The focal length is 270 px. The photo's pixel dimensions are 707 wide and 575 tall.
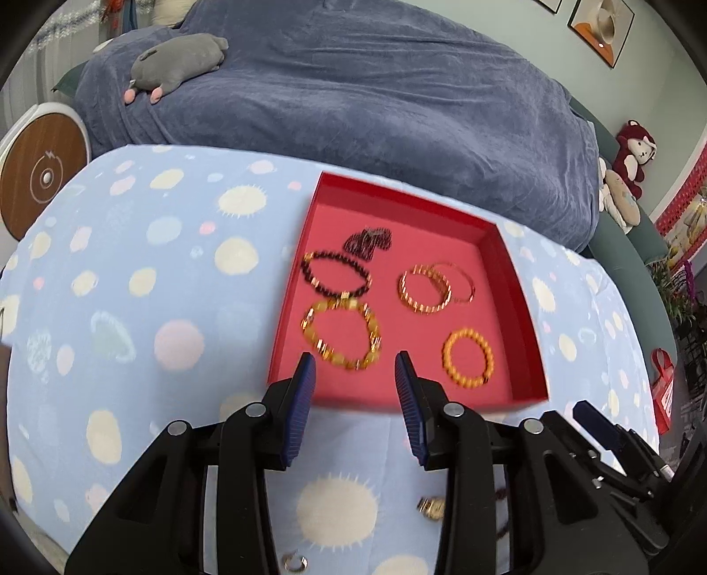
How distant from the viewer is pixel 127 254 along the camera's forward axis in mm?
220

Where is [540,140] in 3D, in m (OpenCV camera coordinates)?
(0.875, -0.689, 0.913)

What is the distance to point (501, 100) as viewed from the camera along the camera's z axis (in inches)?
34.27

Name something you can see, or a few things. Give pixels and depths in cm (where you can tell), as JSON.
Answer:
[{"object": "small ring", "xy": [296, 563]}, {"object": "dark bead bracelet", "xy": [335, 276]}, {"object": "yellow bracelet", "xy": [342, 333]}, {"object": "blue-grey blanket", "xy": [353, 102], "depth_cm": 72.1}, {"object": "gold link bangle", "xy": [423, 288]}, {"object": "red tray", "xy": [522, 309], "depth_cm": 25.5}]

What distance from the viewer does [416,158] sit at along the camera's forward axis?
2.432ft

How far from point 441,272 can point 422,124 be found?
0.671m

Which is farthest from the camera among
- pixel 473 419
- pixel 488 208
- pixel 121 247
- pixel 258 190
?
pixel 488 208

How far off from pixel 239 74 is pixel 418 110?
0.707 m

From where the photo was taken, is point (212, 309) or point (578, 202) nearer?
point (212, 309)

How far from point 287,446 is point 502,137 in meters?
1.254

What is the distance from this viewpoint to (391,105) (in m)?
0.781

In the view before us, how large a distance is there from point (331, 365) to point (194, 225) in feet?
0.710

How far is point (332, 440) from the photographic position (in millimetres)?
182

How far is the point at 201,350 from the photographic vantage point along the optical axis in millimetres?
195

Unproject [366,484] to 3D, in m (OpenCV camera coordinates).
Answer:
(0.009, 0.149, 0.167)

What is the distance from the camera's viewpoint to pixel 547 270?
0.393m

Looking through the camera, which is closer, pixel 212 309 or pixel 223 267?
pixel 212 309

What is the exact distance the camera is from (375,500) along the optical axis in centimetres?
16.0
